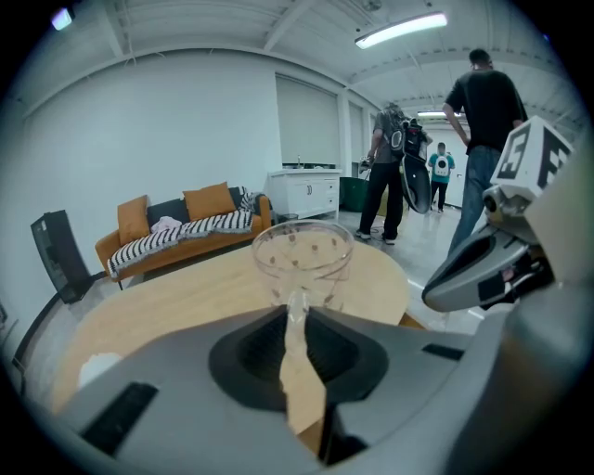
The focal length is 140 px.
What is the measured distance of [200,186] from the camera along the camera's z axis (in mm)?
1454

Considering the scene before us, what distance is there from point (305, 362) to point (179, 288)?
375 millimetres

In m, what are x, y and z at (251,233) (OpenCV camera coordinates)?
(-0.437, -0.044, 1.326)

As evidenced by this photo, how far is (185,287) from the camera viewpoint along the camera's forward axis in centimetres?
32.0

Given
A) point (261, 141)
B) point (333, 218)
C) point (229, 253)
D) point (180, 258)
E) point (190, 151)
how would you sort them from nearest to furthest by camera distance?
point (229, 253), point (180, 258), point (190, 151), point (261, 141), point (333, 218)

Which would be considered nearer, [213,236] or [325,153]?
[213,236]

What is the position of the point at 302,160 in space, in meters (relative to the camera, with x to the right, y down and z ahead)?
(0.110, -1.392, 2.341)

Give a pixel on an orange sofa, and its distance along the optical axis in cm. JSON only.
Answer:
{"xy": [180, 254], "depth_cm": 100.9}

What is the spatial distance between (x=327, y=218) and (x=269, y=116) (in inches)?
73.10

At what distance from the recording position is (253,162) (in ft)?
5.767

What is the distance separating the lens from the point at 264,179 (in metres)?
1.918

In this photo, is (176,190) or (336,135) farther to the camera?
(336,135)

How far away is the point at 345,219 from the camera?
231.2 cm

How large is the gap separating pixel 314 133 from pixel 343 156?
2.913ft

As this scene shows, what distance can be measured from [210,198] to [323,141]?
238.4cm

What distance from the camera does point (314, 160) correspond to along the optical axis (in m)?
2.484

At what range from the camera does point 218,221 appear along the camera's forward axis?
122.2 centimetres

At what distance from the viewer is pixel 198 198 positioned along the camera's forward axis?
1322 mm
